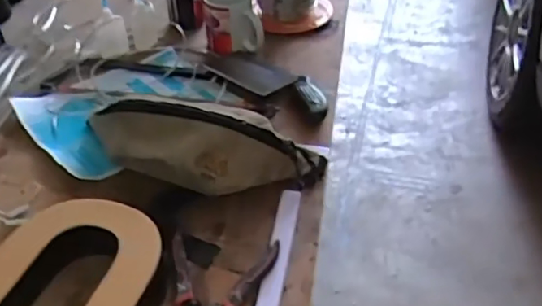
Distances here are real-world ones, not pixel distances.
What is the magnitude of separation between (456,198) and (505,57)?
0.559 meters

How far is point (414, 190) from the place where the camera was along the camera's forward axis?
180.1 centimetres

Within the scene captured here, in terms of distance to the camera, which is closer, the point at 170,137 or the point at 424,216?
the point at 170,137

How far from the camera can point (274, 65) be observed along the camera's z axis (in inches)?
35.96

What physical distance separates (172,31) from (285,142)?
1.254 feet

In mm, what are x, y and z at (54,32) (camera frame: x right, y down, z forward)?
(-387, -214, 1009)

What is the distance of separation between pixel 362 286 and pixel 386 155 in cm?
55.6

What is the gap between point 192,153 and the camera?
654 mm

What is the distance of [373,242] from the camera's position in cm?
164.4

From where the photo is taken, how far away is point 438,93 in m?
2.210

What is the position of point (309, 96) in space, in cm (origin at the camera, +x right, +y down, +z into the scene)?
(5.7, -8.4, 83.0)

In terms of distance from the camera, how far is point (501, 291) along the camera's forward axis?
1.533 meters

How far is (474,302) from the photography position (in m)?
1.499

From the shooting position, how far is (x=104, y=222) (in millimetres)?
606

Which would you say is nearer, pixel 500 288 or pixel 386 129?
pixel 500 288

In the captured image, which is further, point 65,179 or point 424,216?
point 424,216

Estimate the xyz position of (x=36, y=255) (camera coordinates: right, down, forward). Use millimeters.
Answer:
(-240, 105, 584)

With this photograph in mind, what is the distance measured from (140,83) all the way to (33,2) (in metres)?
0.423

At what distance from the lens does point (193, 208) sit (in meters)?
0.687

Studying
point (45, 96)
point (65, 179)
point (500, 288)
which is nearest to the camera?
point (65, 179)

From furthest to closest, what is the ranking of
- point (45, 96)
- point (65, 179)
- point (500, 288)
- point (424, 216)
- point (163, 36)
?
point (424, 216) > point (500, 288) > point (163, 36) > point (45, 96) > point (65, 179)

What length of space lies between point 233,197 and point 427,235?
1.114 metres

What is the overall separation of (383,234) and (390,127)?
52.7cm
